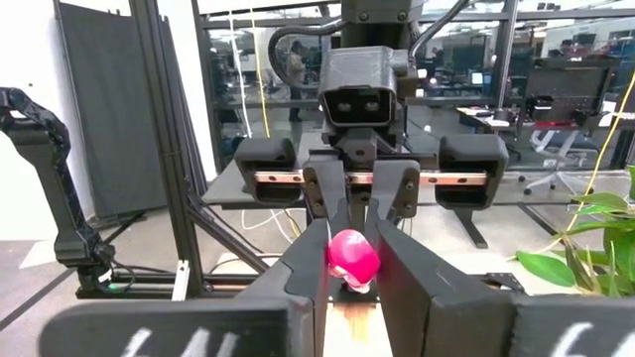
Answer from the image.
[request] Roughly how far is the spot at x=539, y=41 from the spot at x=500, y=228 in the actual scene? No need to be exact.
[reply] 218 cm
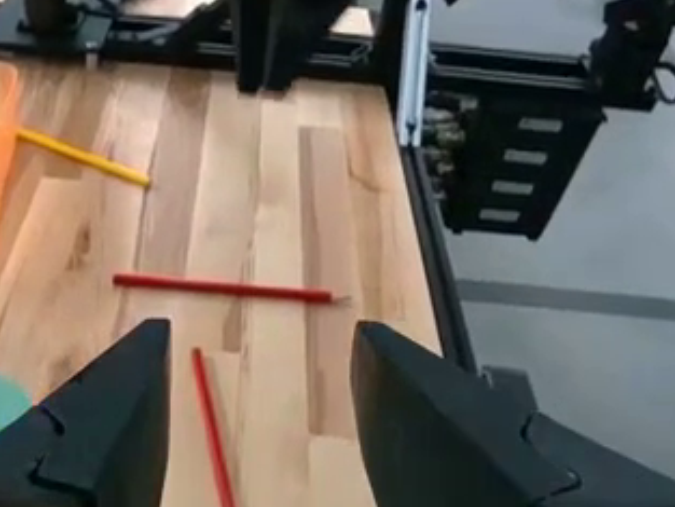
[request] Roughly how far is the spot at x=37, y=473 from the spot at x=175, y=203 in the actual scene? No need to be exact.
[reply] 52 cm
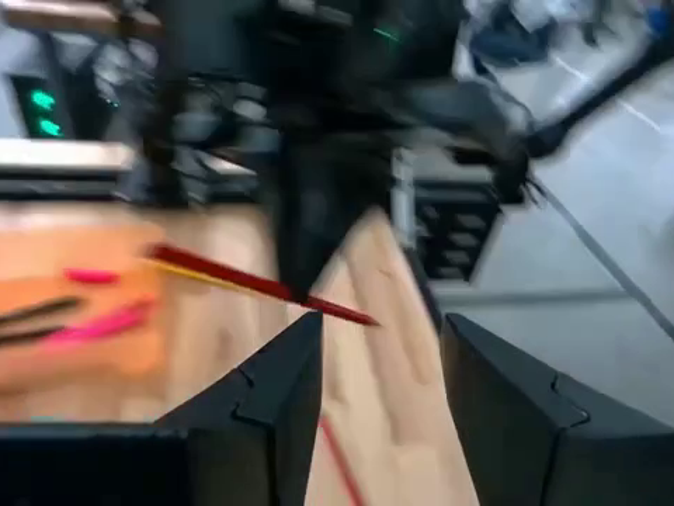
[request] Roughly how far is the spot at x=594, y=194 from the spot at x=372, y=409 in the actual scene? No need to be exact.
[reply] 276 cm
